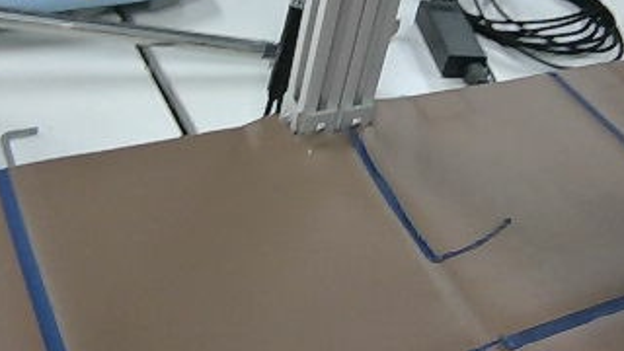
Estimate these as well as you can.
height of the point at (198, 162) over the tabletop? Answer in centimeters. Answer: Approximately 0.0 cm
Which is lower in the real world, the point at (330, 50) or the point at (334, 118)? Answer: The point at (334, 118)
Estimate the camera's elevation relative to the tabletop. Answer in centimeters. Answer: Approximately 45.0 cm
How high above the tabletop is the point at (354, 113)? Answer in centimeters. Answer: Approximately 1.7 cm
